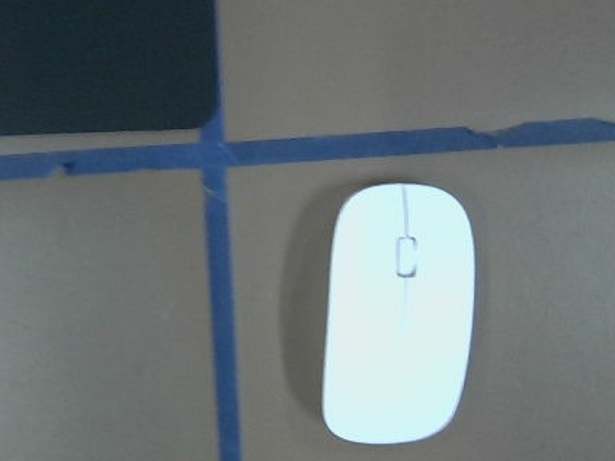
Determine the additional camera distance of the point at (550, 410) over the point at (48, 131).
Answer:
5.4 centimeters
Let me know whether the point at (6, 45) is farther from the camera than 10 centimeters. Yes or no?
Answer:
yes
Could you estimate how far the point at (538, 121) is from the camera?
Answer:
28.1 centimeters
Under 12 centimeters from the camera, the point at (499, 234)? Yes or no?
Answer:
no
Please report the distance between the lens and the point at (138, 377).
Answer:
28.1 centimeters
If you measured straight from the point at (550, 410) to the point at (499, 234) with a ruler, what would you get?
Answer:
8.6 centimeters
